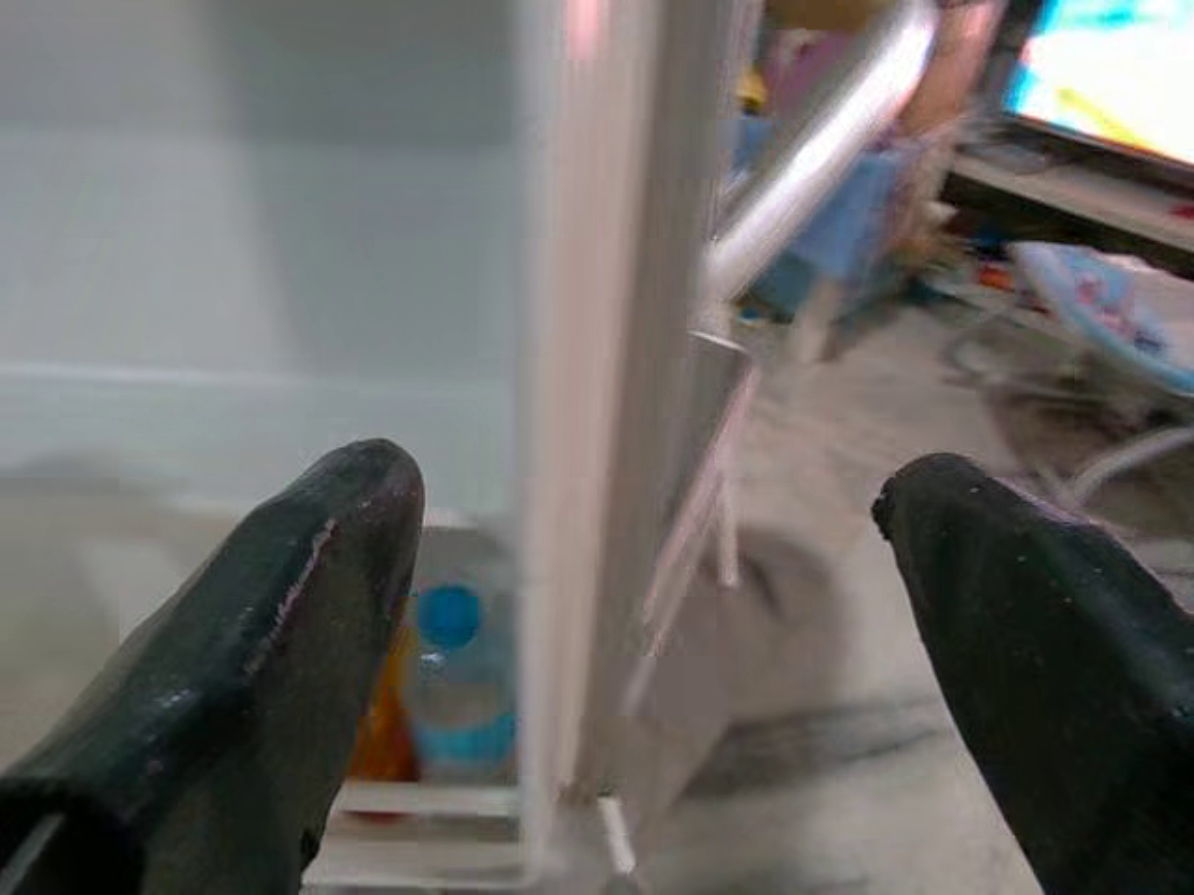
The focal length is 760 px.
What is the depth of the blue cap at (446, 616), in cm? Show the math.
Physical size ~ 3.1 cm
Edge pixels: (418, 616), (480, 616)
Apparent size = 480 - 418 = 62 px
Depth = focal length * physical size / apparent size = 760 * 3.1 / 62 = 38.0 cm
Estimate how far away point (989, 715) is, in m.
0.08
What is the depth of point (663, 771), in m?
0.87
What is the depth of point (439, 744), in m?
0.42
